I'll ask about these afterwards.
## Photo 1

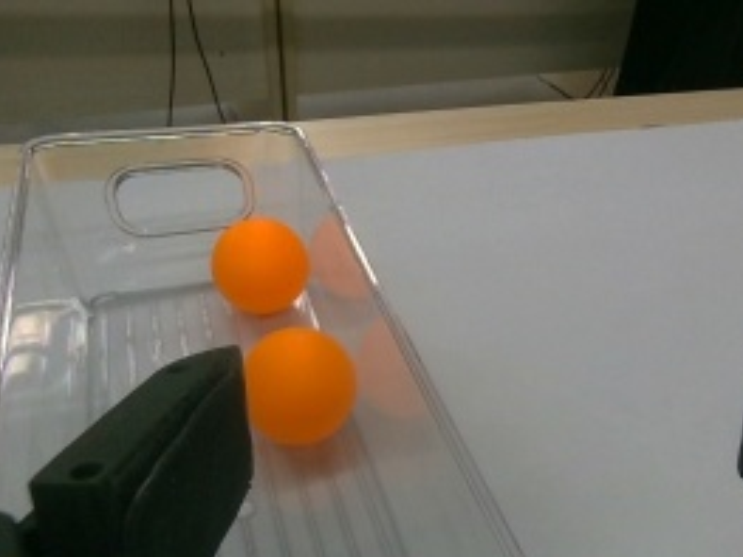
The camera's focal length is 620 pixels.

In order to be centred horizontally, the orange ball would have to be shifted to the right.
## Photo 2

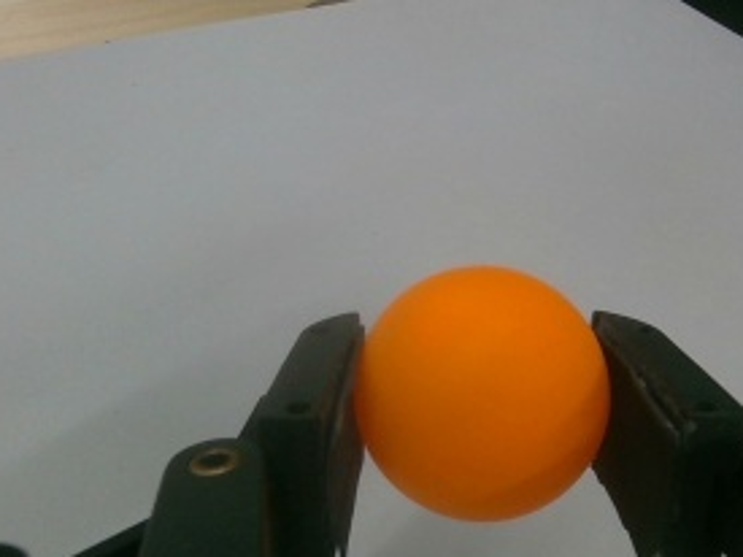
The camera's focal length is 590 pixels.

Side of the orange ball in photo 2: right.
